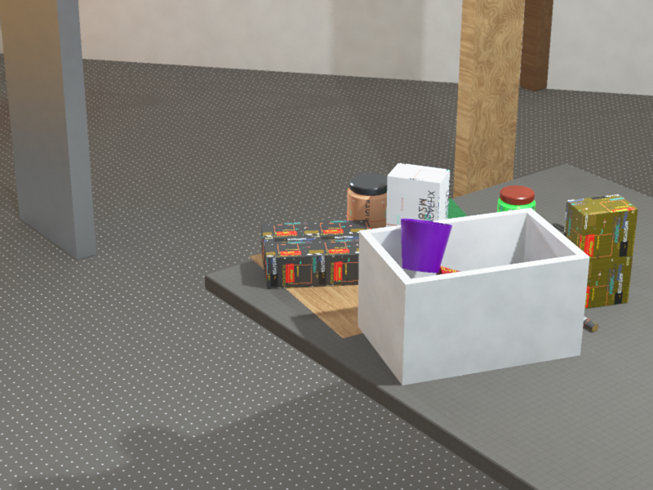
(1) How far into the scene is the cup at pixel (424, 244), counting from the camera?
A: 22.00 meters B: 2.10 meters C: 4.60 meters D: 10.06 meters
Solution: B
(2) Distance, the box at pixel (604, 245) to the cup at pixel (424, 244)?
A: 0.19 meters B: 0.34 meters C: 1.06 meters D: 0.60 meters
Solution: B
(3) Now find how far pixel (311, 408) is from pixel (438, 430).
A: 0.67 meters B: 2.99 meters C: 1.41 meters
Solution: C
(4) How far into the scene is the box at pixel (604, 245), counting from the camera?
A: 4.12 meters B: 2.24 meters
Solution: B
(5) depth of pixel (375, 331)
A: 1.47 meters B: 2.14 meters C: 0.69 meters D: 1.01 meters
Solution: B
